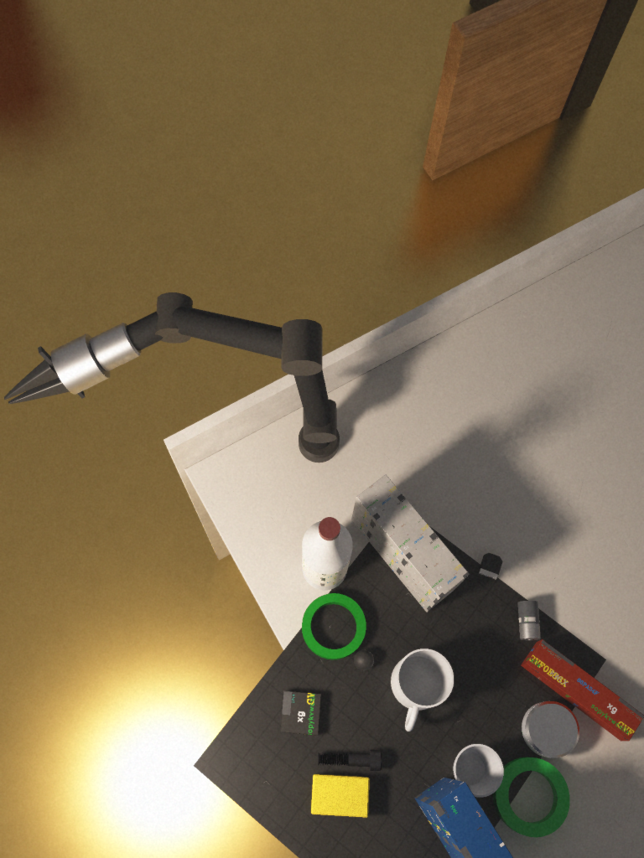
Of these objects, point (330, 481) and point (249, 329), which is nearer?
point (249, 329)

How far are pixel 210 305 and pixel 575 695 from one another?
1.563 metres

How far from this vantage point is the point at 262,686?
1.474 meters

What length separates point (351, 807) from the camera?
138.1cm

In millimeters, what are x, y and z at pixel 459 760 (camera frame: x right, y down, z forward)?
(216, 524, 1439)

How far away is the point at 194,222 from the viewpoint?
2.680 m

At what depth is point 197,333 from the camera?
4.359 feet

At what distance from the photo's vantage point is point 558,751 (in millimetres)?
1417

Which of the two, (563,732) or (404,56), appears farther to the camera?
(404,56)

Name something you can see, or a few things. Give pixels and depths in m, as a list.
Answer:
- can [550, 729]: 1.427 m

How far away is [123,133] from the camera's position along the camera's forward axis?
2.777m

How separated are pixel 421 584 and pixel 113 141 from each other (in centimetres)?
192.0

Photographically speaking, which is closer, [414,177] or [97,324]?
[97,324]

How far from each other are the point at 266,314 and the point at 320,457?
1.094 metres

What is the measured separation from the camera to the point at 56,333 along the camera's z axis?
8.379 ft

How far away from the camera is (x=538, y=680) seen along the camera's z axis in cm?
148.5

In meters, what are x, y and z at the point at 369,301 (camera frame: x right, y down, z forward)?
(0.136, -0.366, 2.607)

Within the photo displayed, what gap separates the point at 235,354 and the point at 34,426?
576 millimetres
